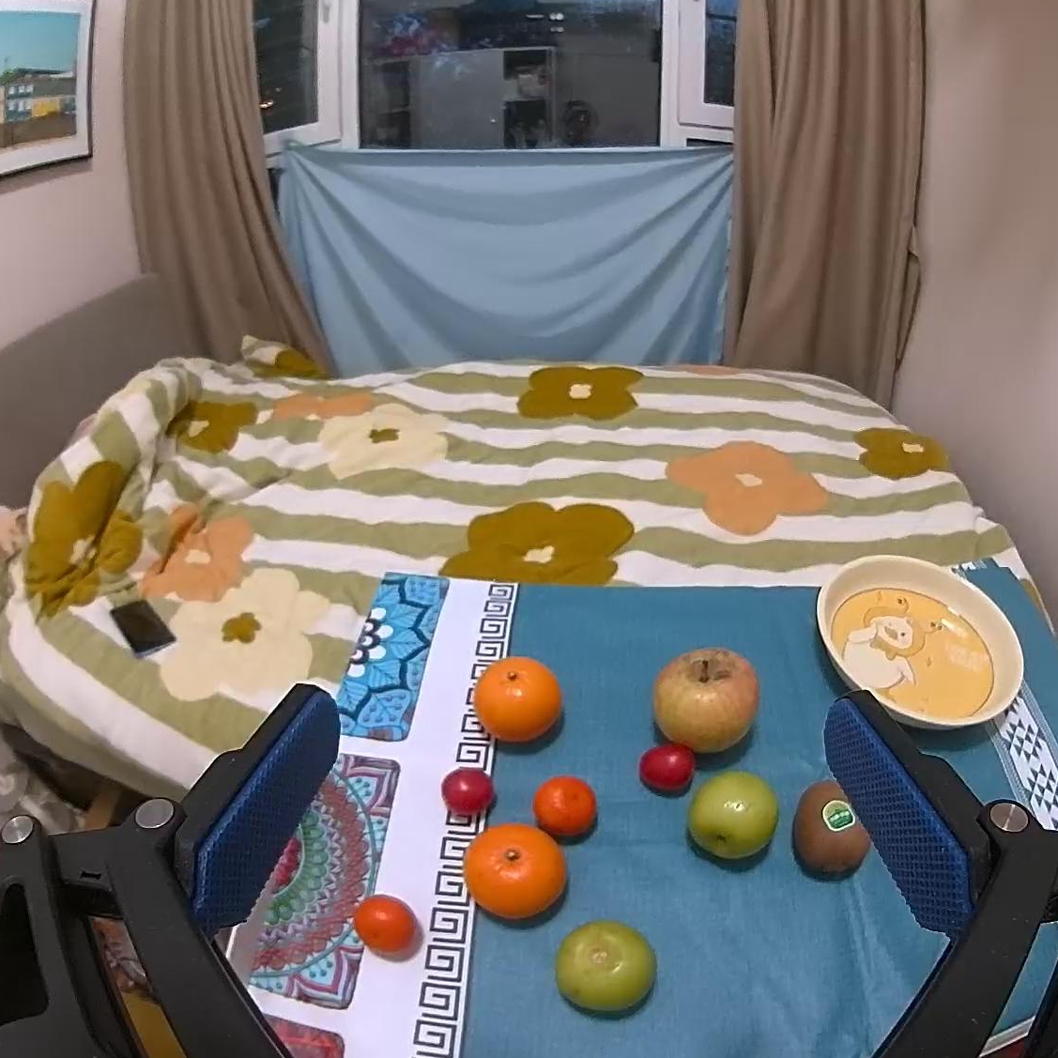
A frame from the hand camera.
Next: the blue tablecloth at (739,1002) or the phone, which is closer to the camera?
The blue tablecloth.
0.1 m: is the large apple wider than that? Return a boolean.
False
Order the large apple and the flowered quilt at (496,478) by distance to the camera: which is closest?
The large apple.
